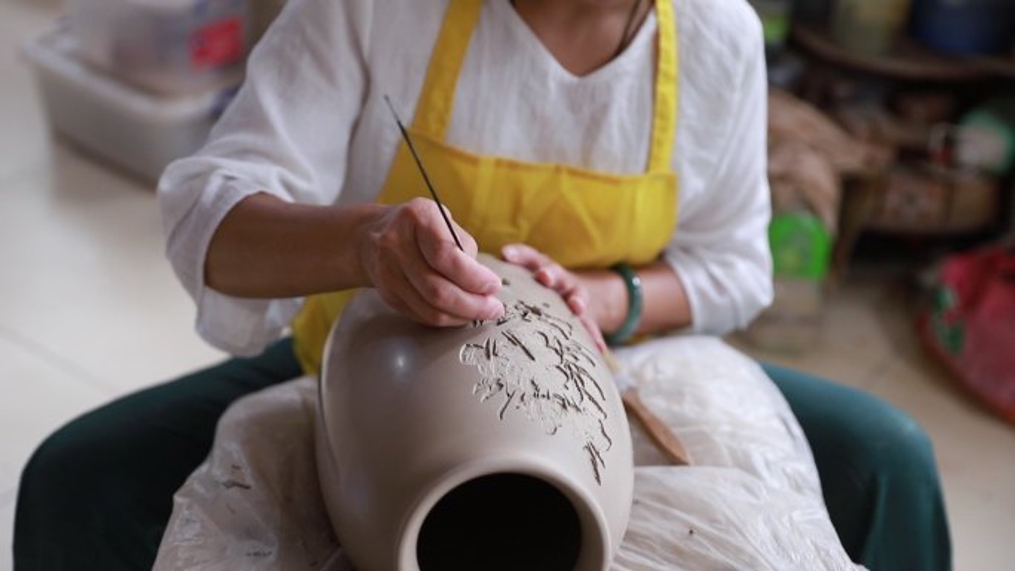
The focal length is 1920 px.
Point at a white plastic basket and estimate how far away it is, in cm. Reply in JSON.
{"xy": [119, 109], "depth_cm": 295.7}
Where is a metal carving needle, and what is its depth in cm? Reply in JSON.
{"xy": [423, 172], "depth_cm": 151.0}
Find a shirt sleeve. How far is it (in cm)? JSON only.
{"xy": [732, 215], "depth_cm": 184.2}
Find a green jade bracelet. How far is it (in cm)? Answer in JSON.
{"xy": [631, 306], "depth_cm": 177.6}
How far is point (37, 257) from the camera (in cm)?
282.0
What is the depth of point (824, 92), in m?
2.835
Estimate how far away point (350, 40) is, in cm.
166.6
